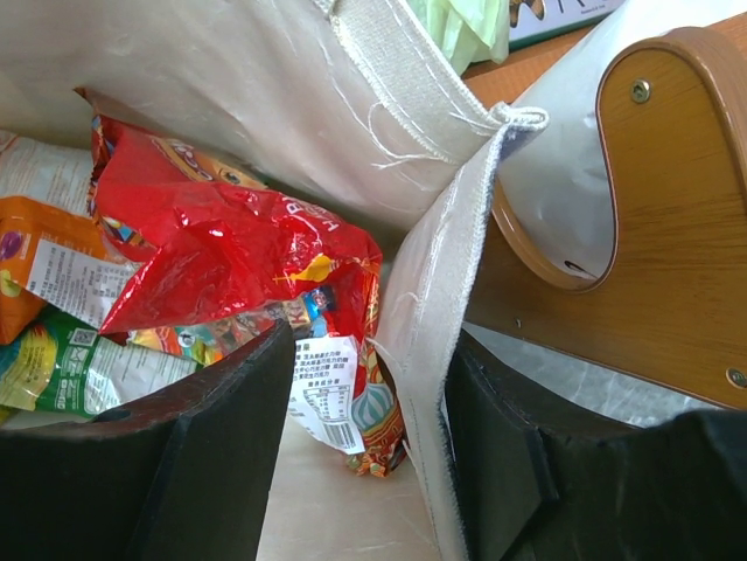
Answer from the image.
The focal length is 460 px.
**In the camera image, the big red snack packet at (229, 248) is absent from which side of the green packet at (58, 367): right or left?
A) left B) right**
A

**Which appears later when sweeping across the photo from left to right, the big red snack packet at (229, 248) or the green packet at (58, 367)?
A) the big red snack packet B) the green packet**
A

**Suppose the image is mirrored top-to-bottom; is the green packet at (58, 367) then positioned higher in it than the big red snack packet at (229, 248)?
A) yes B) no**
A

